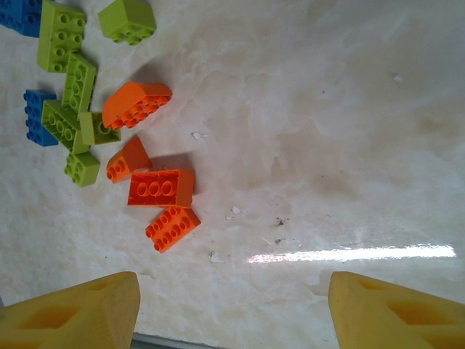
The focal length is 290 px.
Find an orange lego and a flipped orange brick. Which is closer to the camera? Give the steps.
Orange lego: at (129, 105), depth ≈ 23.9 cm
Flipped orange brick: at (133, 158), depth ≈ 27.2 cm
Depths: 23.9 < 27.2
Closer to the camera: orange lego
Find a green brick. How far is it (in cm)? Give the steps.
Pixel: (126, 19)
Opposite edges: (100, 22), (155, 22)
Size in pixels = 155 - 100 = 55 px
Actual size ≈ 4.3 cm
Distance from the camera = focal length × actual size / size in pixels = 290 × 4.3 / 55 = 22.7 cm
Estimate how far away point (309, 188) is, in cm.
20.9
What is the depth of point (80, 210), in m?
0.38
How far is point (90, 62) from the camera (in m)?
0.30
